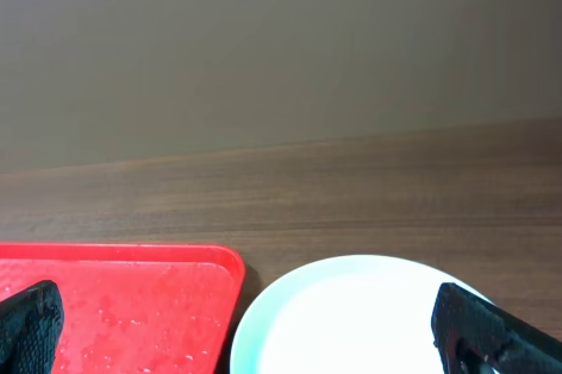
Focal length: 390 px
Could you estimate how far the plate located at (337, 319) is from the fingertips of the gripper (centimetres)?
23.8
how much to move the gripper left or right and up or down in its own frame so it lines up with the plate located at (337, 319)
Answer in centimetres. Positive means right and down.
(7.0, 17.0)
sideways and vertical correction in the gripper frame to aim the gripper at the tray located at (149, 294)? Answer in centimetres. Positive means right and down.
(-9.5, 20.0)
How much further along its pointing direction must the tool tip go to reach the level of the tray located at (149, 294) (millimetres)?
208
